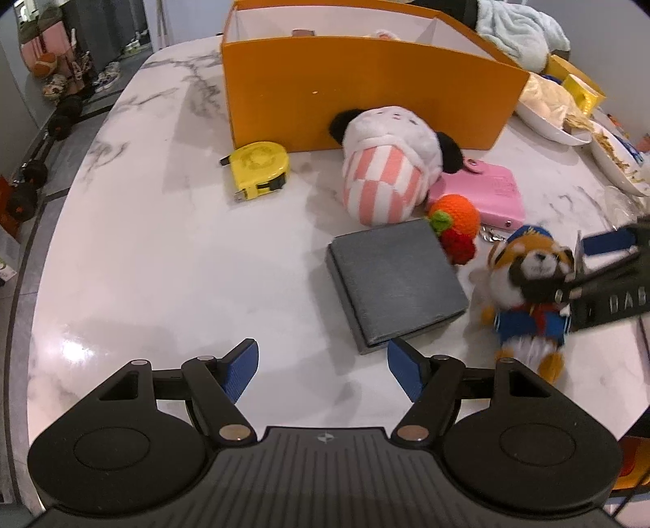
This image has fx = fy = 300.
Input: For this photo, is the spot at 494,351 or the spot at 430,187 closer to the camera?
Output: spot at 494,351
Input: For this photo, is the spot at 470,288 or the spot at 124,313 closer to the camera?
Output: spot at 124,313
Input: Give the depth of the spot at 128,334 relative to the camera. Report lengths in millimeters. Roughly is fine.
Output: 175
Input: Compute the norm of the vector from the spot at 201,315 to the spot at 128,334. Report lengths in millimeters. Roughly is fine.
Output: 57
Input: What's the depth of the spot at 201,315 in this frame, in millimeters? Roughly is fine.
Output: 187
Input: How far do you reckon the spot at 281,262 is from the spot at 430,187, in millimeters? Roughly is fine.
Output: 134
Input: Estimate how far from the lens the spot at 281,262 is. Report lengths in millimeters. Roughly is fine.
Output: 209
